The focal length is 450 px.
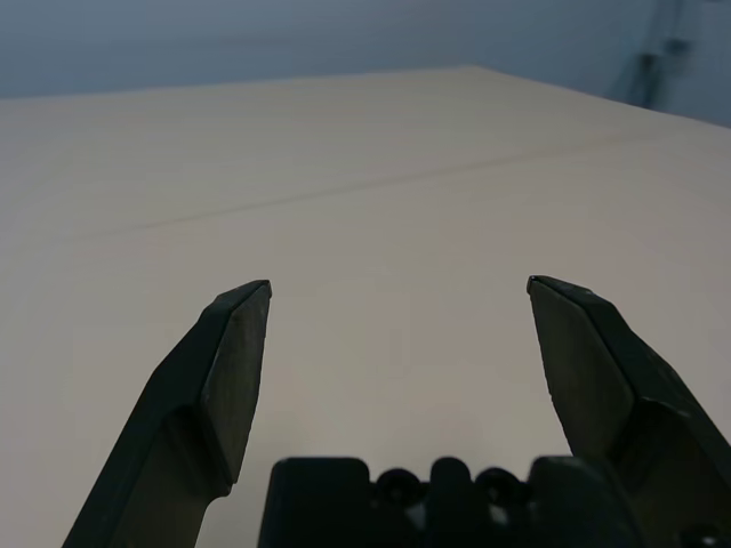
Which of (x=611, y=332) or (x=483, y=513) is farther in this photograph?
(x=611, y=332)

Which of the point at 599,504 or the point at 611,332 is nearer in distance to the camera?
the point at 599,504

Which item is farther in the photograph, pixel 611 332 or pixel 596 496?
pixel 611 332

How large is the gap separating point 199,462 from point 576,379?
0.08 m

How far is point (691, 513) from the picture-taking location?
0.07m

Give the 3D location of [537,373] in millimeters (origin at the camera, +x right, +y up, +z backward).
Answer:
(90, -51, -237)

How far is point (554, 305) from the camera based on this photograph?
11.0 centimetres

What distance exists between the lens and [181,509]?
8.0 cm

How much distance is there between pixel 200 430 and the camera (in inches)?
3.22

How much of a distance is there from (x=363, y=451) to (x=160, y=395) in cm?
13.5

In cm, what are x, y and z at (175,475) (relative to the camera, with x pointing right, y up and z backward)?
(-3.3, -3.5, -7.8)

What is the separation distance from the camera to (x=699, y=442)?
0.222 feet

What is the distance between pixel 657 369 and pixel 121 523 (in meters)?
0.09

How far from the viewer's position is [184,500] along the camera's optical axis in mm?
81

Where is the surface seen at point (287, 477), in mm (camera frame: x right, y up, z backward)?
(-11, -27, -61)

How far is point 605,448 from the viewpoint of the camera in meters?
0.08

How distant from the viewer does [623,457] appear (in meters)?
0.08

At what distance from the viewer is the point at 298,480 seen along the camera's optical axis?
0.198 feet

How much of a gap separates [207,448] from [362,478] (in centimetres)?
3.9

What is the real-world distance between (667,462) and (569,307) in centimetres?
3.7
